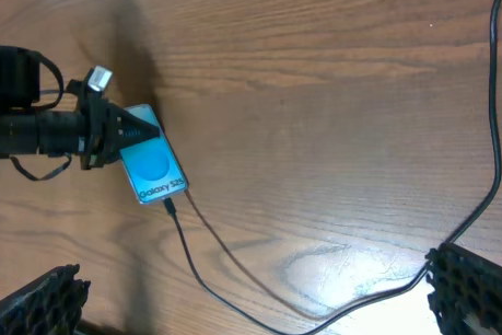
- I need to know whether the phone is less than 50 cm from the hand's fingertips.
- yes
